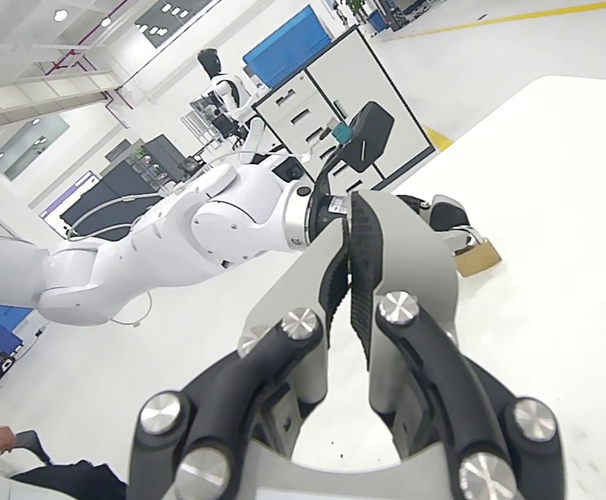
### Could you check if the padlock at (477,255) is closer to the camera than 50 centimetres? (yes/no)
Yes

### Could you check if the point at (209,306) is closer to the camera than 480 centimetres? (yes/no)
Yes

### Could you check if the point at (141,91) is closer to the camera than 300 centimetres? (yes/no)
No

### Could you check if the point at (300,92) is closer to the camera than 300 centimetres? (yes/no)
Yes

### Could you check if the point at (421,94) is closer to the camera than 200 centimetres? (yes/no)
No

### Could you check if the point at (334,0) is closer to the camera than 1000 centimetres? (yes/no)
Yes

